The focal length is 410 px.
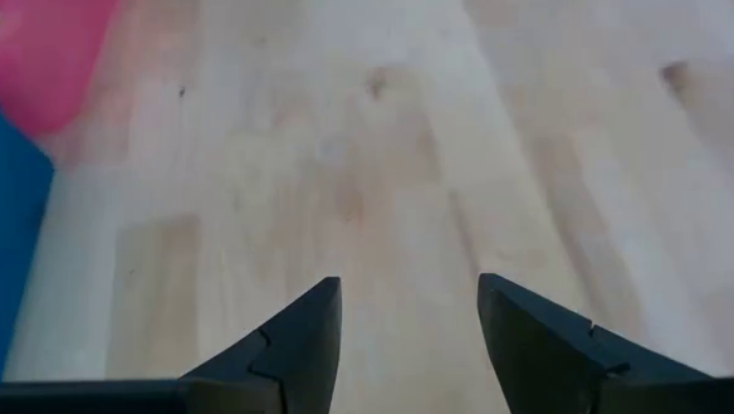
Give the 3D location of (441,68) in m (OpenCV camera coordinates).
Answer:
(0.047, -0.086, 0.256)

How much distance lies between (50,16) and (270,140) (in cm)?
15.9

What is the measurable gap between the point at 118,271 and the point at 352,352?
0.446ft

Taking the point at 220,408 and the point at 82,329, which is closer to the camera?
the point at 220,408

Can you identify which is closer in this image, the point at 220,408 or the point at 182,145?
the point at 220,408

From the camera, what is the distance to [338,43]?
275 millimetres

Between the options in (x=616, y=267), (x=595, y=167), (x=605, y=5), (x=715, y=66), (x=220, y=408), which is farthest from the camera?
(x=605, y=5)

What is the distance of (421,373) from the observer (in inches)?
7.07

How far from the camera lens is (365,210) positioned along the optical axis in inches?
8.60

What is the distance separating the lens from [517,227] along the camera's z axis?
20.5cm

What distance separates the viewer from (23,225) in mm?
216

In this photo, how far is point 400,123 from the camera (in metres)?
0.241

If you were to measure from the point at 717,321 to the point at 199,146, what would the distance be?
28.1 centimetres

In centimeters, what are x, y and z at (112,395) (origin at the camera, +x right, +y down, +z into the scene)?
(-2.2, 1.7, 3.5)

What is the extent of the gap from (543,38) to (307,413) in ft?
0.871

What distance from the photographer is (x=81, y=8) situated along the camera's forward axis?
0.290 meters

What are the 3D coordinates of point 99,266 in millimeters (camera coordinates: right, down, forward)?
(-146, 32, 221)

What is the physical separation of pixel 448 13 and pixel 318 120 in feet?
0.387

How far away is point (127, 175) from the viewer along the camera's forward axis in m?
0.246

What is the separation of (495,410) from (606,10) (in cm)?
25.3

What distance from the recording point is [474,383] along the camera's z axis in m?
0.175

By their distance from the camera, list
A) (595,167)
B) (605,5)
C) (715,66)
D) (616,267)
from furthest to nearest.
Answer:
(605,5) → (715,66) → (595,167) → (616,267)
